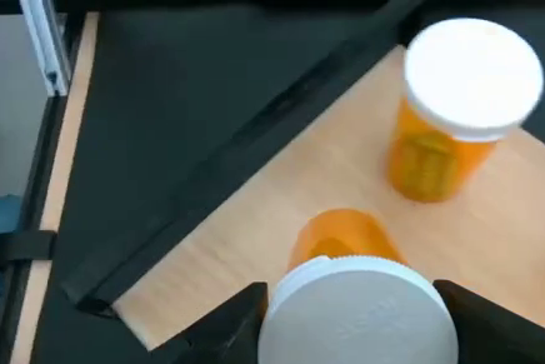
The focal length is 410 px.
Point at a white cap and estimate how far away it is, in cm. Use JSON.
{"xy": [359, 345], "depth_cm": 8.7}
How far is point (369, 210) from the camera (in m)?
0.186
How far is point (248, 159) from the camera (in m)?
0.173
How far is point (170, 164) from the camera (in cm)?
36.2
